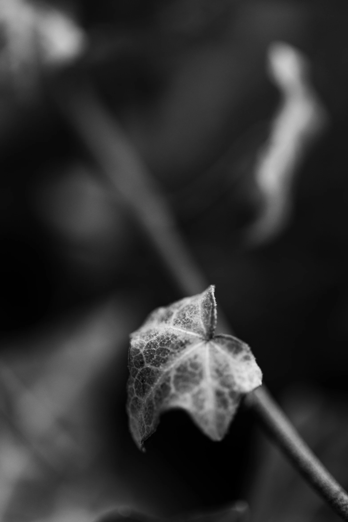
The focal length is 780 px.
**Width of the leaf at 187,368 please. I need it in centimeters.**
2.5

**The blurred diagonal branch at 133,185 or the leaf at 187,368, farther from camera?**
blurred diagonal branch

